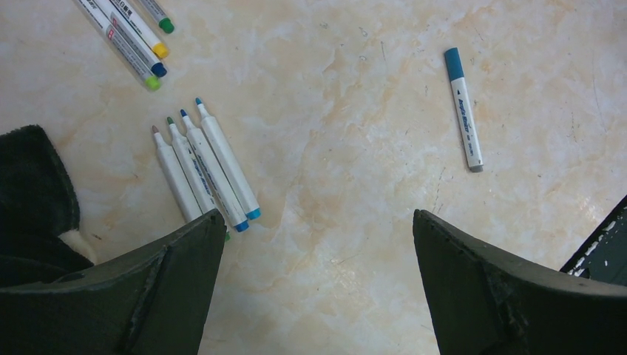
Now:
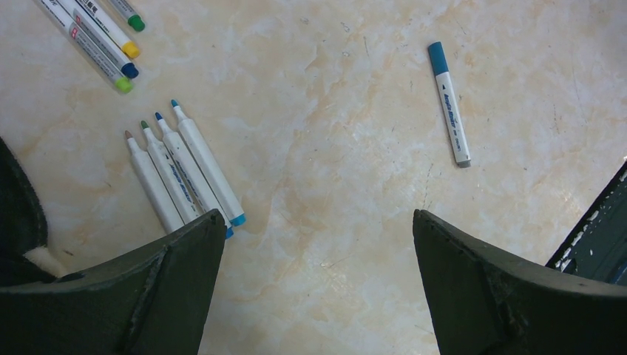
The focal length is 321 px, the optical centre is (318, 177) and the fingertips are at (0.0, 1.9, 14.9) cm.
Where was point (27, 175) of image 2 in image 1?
[64, 164]
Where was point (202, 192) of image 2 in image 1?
[220, 186]
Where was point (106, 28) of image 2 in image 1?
[139, 30]
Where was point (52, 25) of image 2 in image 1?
[91, 27]
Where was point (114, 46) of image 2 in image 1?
[146, 46]
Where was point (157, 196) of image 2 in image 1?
[179, 188]
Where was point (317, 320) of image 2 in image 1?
[325, 314]
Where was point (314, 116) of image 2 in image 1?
[330, 117]
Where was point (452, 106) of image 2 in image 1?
[466, 111]
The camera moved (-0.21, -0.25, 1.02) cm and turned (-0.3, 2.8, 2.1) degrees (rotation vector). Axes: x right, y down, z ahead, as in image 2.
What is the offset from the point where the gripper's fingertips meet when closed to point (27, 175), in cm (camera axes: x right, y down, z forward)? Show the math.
Same point in image 1: (64, 164)
Lens distortion: small
Without the rotation = (64, 164) rotated by (0.3, -2.8, -2.1) degrees = (37, 172)
Parallax in x = 37 - 27 = 10 px
Pixels from centre = 37 - 318 = -281 px
Depth = (focal length × move right - pixels from centre × move ahead) / parallax = (321 × (-0.21) - (-281) × 1.02) / 10 = (-67.41 - (-286.62)) / 10 = 219.21 / 10 = 21.9 cm
Right of the camera ≈ -20.2 cm
Down from the camera ≈ -0.1 cm
From the fingertips = (right, down, depth) - fingertips = (-20.2, -0.1, 21.9) - (0.0, 1.9, 14.9) = (-20.2, -2.0, 7.0) cm
Between the fingers? no
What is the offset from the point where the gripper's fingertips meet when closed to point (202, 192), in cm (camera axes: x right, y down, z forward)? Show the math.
Same point in image 1: (220, 186)
Lens distortion: small
Without the rotation = (220, 186) rotated by (0.3, -2.8, -2.1) degrees = (203, 188)
Parallax in y = 188 - 192 = -4 px, too small to triangulate
Depth by eye ≈ 24.4 cm
Right of the camera = (x - centre x) × depth / focal length = (202 - 318) × 24.4 / 321 = -8.8 cm
Down from the camera = (y - centre y) × depth / focal length = (192 - 177) × 24.4 / 321 = 1.1 cm
From the fingertips = (right, down, depth) - fingertips = (-8.8, 1.1, 24.4) - (0.0, 1.9, 14.9) = (-8.8, -0.8, 9.5) cm
Between the fingers? no
